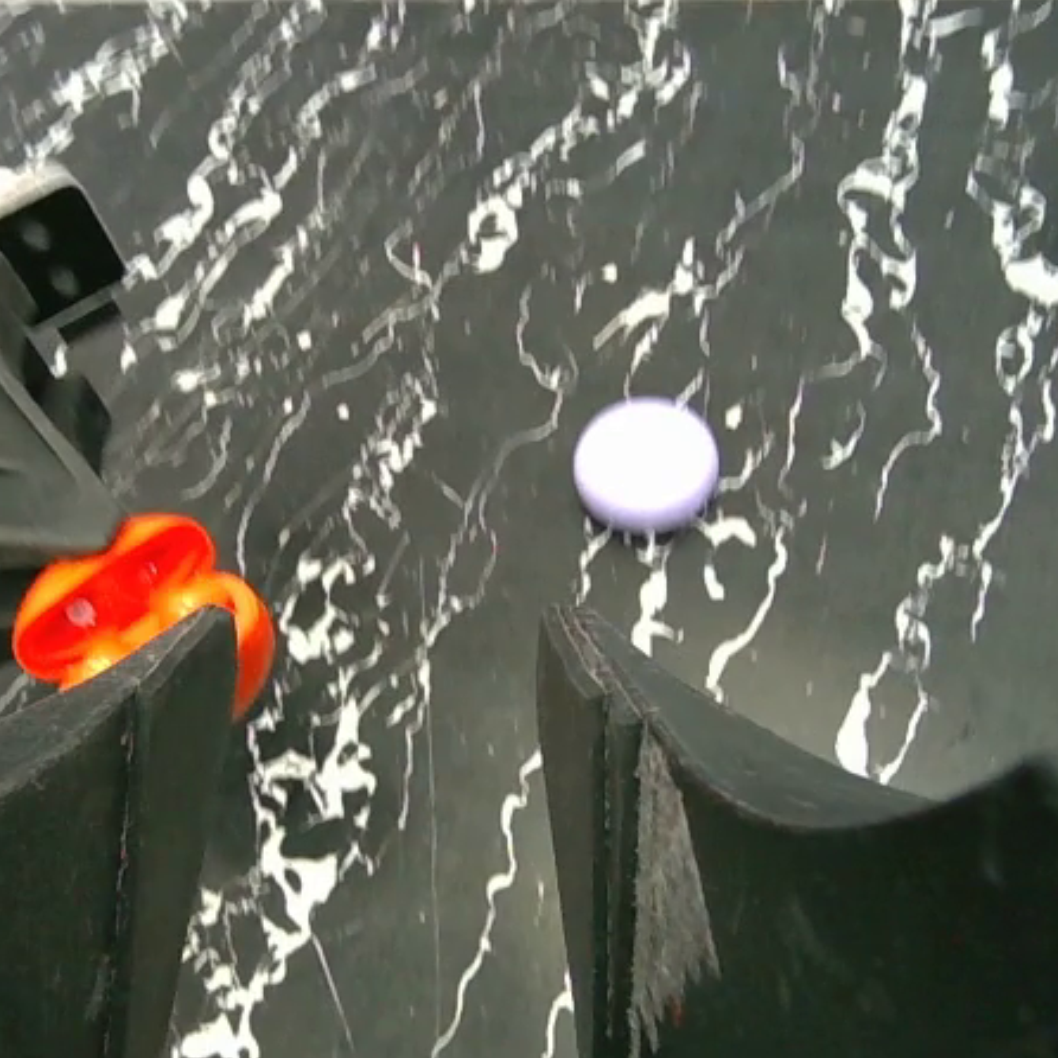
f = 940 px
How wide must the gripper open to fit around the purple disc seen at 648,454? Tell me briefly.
About 4.8 centimeters across.
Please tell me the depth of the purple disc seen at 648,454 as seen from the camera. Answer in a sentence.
It's roughly 31.7 centimeters from the lens.
